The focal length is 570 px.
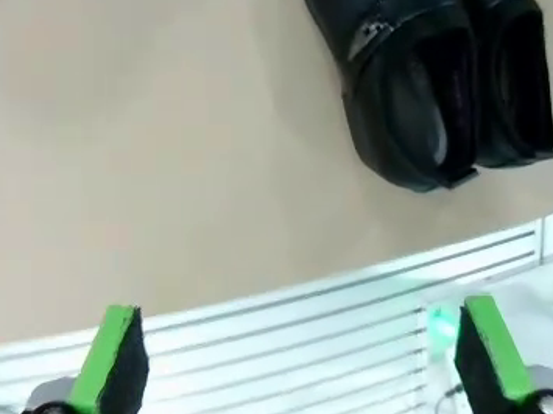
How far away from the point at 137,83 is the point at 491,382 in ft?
1.067

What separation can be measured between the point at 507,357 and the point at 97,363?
0.293ft

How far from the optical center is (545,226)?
705 mm

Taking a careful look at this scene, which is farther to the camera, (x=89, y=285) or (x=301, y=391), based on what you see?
(x=301, y=391)

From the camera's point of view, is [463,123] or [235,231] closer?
[463,123]

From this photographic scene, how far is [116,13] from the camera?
0.358m

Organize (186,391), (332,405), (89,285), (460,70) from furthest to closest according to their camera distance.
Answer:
(332,405)
(186,391)
(89,285)
(460,70)

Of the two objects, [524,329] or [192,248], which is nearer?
[192,248]

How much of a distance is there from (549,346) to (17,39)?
1.969ft

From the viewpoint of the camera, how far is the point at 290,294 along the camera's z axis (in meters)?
0.615

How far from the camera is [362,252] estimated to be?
46.3cm

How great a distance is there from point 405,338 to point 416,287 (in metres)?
0.069

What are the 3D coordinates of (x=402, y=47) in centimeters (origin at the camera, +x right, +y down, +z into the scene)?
(7.7, -9.7, 32.9)

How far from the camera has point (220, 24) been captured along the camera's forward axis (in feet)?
1.251

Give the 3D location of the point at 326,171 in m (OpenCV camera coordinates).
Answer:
(0.038, -0.027, 0.435)

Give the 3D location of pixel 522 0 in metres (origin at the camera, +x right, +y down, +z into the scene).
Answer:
(0.165, -0.136, 0.336)

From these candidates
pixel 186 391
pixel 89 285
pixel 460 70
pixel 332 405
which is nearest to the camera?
pixel 460 70

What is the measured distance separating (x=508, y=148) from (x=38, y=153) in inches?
12.91

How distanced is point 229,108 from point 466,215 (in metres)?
0.235

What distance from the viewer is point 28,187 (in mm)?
373

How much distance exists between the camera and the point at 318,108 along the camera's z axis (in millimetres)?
419

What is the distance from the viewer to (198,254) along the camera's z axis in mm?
423

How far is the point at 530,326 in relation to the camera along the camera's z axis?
61.5 cm
